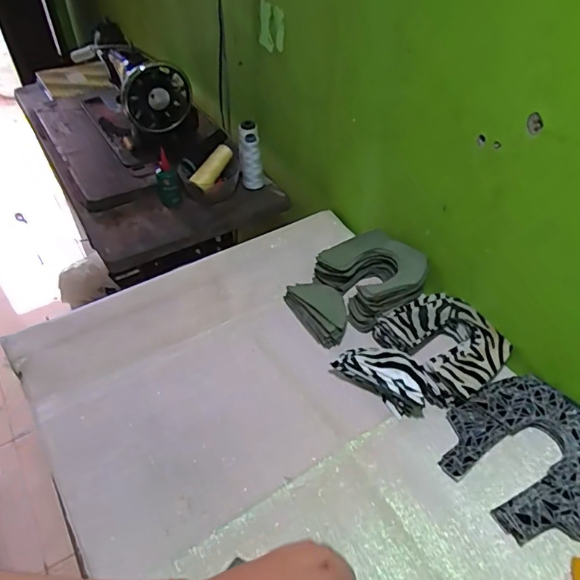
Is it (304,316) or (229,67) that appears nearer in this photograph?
(304,316)

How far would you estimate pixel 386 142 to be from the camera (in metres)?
0.815

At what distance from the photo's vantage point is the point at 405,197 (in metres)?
0.815

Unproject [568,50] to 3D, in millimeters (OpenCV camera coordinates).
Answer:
(277, -238, 501)

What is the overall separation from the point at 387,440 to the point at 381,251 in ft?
1.073

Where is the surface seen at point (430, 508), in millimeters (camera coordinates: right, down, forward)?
(166, 258, 596)

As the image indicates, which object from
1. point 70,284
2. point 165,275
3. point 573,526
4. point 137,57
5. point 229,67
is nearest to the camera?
point 573,526

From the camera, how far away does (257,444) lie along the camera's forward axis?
0.655 meters

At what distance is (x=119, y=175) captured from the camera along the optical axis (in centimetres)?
113.8

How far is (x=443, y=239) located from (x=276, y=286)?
10.95 inches

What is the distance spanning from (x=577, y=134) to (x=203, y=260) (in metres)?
0.603

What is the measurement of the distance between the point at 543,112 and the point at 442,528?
1.567 ft

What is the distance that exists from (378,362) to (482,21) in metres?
0.432

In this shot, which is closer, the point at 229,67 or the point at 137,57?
the point at 137,57

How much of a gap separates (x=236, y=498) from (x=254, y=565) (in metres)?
0.229

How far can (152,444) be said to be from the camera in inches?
25.87

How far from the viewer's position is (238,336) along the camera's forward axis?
2.549 ft

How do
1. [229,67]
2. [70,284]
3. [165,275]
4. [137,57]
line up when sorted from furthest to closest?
[70,284] > [229,67] > [137,57] > [165,275]

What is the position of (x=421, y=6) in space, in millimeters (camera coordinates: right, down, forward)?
(171, -367, 654)

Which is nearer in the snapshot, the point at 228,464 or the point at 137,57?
the point at 228,464

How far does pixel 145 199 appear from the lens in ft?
3.489

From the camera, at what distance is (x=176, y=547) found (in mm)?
573

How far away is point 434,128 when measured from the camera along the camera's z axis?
0.704 m
